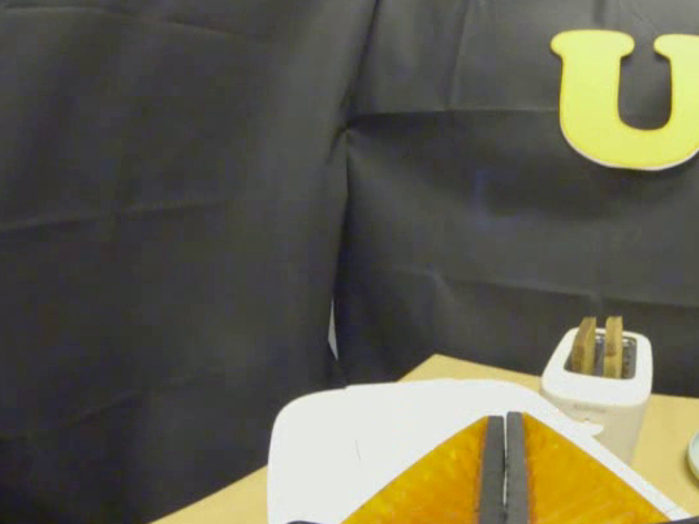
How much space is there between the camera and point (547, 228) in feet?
2.438

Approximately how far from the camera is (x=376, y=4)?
3.357 ft

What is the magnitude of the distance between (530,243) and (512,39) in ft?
1.768

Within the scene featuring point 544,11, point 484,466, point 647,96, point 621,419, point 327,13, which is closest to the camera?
point 484,466

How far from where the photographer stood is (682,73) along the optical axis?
51.1 cm

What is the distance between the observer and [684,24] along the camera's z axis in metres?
0.492

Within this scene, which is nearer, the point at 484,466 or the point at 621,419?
the point at 484,466

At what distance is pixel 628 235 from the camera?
2.093 feet

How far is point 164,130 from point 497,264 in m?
0.759

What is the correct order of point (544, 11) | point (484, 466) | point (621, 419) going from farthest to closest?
point (544, 11)
point (621, 419)
point (484, 466)

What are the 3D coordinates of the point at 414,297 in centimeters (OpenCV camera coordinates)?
(15.0, 9.4, 96.5)

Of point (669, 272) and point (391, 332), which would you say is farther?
point (391, 332)

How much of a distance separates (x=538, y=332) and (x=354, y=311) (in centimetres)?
48.7

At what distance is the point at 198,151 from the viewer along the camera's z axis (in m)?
0.807

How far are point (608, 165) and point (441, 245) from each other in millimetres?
409

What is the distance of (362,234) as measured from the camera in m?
1.046

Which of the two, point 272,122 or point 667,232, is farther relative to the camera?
point 272,122

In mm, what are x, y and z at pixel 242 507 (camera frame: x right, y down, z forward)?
(-172, 348, 438)

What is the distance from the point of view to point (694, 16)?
471mm

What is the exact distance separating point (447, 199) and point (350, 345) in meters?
0.526

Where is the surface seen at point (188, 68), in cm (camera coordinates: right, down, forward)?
(-37.4, -42.5, 73.5)

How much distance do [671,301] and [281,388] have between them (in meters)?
0.930

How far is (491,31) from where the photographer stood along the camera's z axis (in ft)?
2.615
